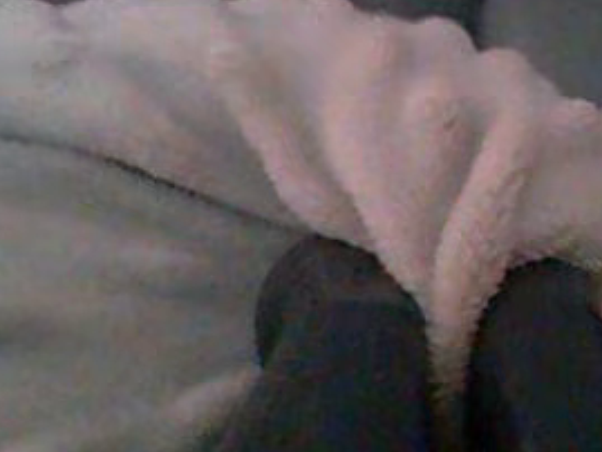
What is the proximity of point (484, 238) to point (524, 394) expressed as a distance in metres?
0.02

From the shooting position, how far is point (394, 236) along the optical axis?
83 mm

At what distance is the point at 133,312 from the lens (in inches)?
4.09

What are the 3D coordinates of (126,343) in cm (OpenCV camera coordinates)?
(-1.9, 1.3, 10.2)

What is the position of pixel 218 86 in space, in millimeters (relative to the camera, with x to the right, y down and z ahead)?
(-9, -16, 104)

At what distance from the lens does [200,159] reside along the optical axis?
0.345ft

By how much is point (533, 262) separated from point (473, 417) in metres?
0.02

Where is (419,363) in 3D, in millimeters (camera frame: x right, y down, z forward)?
(9, 10, 69)

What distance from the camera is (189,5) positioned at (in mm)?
118

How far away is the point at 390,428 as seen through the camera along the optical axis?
6.3cm

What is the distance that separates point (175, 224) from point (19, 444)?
29 mm

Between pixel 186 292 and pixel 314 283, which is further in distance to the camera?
pixel 186 292

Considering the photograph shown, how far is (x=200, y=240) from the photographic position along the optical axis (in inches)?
4.19

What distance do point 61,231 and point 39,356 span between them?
0.052 feet

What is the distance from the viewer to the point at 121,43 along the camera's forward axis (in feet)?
0.38

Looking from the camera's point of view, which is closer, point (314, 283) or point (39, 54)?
point (314, 283)

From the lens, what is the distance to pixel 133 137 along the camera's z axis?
10.7cm

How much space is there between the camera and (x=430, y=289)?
0.08m

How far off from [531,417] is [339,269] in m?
0.03

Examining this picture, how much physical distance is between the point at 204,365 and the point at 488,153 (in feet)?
0.13
